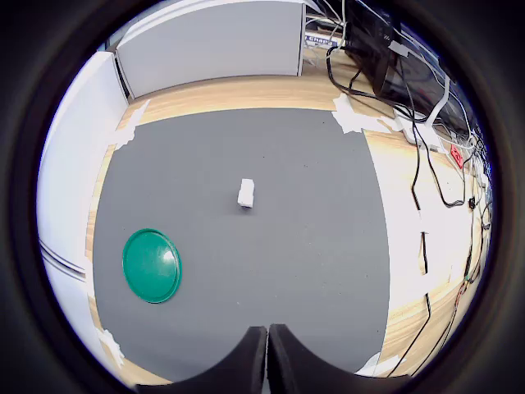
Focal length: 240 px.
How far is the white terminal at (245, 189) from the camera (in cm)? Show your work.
Real span ≈ 2.7 cm
Endpoints: (245, 207), (246, 179)
Apparent span = sqrt((246 - 245)^2 + (207 - 179)^2) = 28 px
Depth = focal length * real span / apparent span = 240 * 2.7 / 28 = 23.1 cm
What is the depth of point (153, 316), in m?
0.20
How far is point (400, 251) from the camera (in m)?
0.22
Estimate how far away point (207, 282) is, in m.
0.21
